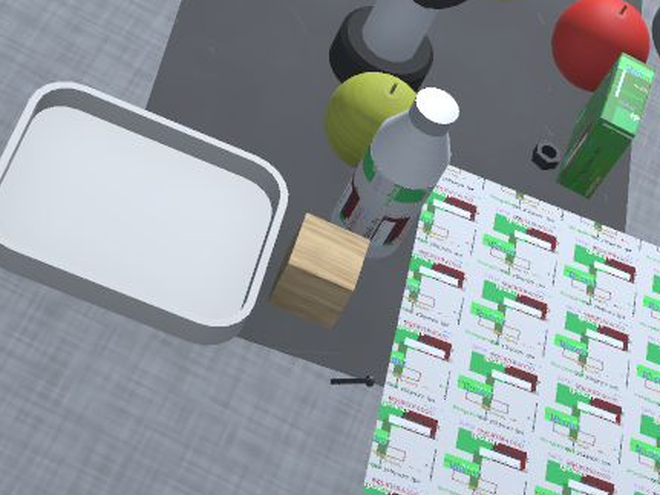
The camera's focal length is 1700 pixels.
Would you say the nut at pixel x=541, y=155 sits under 200 centimeters away from the camera? Answer yes or no. Yes
Need the farther of the cube at pixel x=319, y=272 and the spot at pixel x=553, y=140 from the camera. spot at pixel x=553, y=140
Checking: how far is the nut at pixel x=541, y=155 from the bottle at pixel x=398, y=172, in centimetres? Just the number. 21
What is the depth value of the spot at pixel x=282, y=290, in centimetres? Just the number. 112
